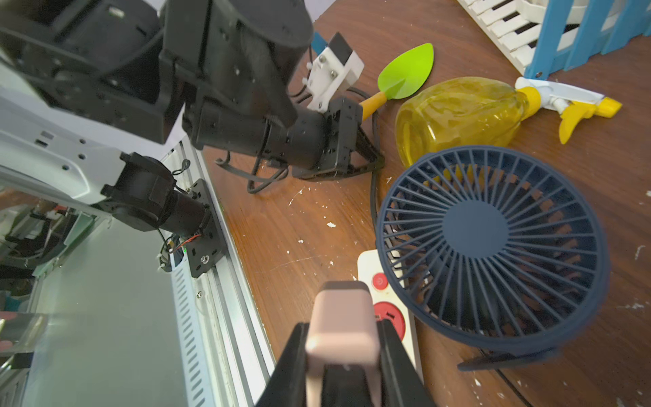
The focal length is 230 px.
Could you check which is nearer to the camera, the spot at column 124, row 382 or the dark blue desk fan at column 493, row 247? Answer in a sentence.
Pretty sure it's the dark blue desk fan at column 493, row 247.
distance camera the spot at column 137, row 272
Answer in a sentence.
I'd say 44.5cm.
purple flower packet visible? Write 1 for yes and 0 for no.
0
